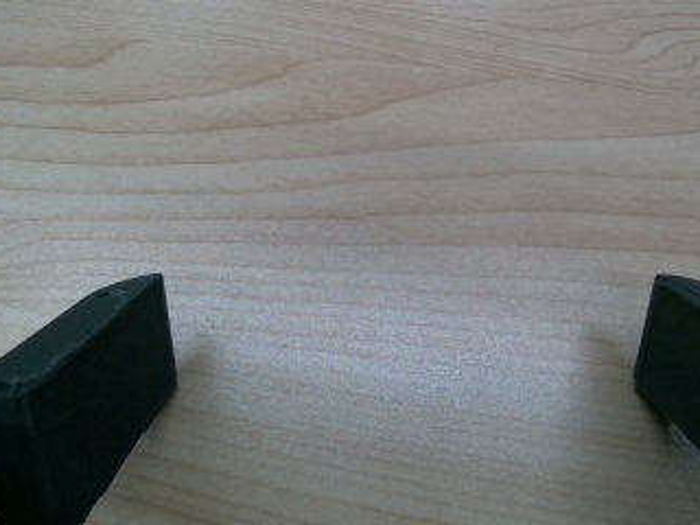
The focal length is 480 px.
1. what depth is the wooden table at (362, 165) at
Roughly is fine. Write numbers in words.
Twelve centimetres.
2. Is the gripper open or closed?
It is open.
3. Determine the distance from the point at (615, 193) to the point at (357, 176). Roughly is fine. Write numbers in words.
Six centimetres.
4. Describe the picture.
Two black gripper fingers are held over a bare, light wood-grain surface.
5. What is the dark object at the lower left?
It is one of the gripper's black fingers.
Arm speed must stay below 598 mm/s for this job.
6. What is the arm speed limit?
The arm speed limit is 598 mm/s.
